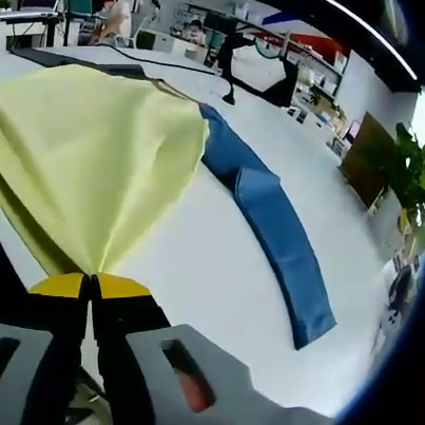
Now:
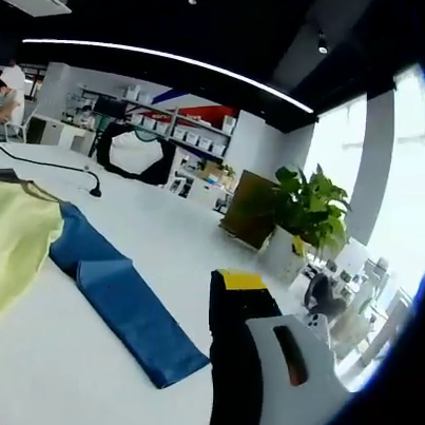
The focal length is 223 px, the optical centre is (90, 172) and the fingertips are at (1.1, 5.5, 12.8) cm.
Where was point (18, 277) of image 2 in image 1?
[170, 180]
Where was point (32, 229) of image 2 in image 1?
[176, 125]
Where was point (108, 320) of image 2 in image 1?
[265, 244]
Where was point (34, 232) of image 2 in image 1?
[179, 129]
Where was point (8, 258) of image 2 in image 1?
[156, 155]
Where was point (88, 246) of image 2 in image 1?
[235, 153]
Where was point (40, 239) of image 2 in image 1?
[192, 136]
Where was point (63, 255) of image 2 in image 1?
[215, 159]
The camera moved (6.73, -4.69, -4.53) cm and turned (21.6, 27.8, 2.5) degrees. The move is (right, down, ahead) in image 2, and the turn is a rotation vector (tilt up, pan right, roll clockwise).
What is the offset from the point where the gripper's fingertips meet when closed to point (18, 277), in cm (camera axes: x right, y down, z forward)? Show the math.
Match in image 1: (170, 180)
Lens distortion: too large to triangulate
Depth by eye ≈ 24.0 cm
Right of the camera ≈ -8.7 cm
Down from the camera ≈ 12.9 cm
From the fingertips = (right, down, depth) − fingertips = (-8.7, 12.9, 24.0) − (1.1, 5.5, 12.8) = (-9.8, 7.4, 11.2) cm
Between the fingers? no
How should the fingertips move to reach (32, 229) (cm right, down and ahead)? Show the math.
Match in image 1: (176, 125)
Lens distortion: too large to triangulate
Depth by eye ≈ 36.5 cm
Right of the camera ≈ -10.0 cm
Down from the camera ≈ 9.8 cm
From the fingertips = (right, down, depth) − fingertips = (-10.0, 9.8, 36.5) − (1.1, 5.5, 12.8) = (-11.1, 4.3, 23.7) cm
Between the fingers? no
